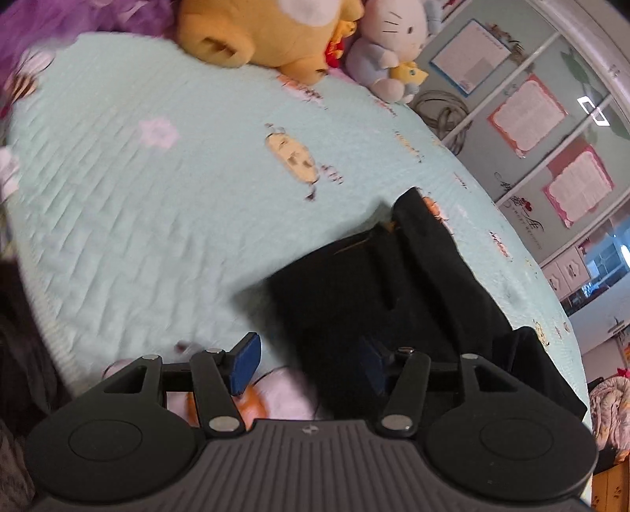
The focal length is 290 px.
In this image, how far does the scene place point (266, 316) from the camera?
0.693ft

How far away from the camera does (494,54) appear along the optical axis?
4.705 feet

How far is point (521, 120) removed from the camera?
1.581 m

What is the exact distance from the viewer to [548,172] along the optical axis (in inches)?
63.10

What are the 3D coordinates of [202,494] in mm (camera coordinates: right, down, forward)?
(-19, 41, 38)

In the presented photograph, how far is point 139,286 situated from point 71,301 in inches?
1.92

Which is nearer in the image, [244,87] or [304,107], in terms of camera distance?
[244,87]

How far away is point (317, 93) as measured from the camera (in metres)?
0.585

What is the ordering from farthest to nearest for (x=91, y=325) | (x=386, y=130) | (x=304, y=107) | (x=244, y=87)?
(x=386, y=130), (x=304, y=107), (x=244, y=87), (x=91, y=325)

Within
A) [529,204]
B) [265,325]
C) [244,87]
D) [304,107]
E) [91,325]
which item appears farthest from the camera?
[529,204]

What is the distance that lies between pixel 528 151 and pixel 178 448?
251.4 centimetres

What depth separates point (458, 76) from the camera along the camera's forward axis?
1689 millimetres

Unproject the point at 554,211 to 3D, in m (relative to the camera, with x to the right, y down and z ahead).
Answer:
(1.933, -0.448, 1.679)

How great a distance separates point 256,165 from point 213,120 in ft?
0.279

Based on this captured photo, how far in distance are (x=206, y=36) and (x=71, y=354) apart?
474 mm

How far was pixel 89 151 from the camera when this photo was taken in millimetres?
183

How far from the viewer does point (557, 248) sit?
5.781 feet

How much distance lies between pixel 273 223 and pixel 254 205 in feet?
0.083

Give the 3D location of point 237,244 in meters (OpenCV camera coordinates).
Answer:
(-0.059, -0.019, 0.233)

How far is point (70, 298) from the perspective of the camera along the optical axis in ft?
0.431

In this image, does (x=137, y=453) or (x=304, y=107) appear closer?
(x=137, y=453)

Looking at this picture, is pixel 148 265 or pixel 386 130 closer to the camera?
pixel 148 265

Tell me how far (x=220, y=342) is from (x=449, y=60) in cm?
248.8
